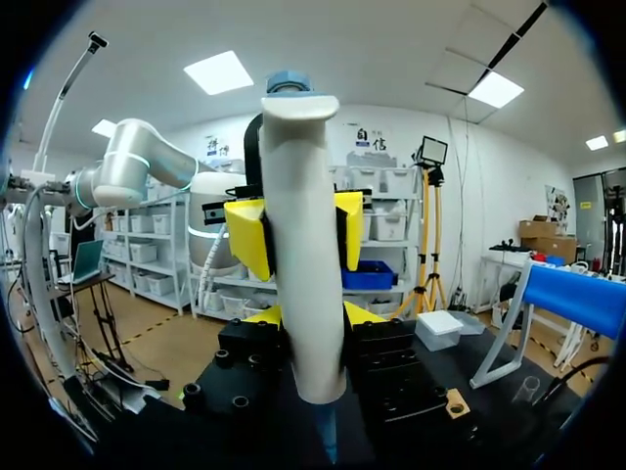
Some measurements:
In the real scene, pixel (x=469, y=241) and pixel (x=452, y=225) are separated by 0.36 m, point to point.
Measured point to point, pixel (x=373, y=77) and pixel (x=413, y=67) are 0.47 m apart.
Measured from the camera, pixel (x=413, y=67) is 1.40 m away.
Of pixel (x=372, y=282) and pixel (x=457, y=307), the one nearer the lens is pixel (x=372, y=282).
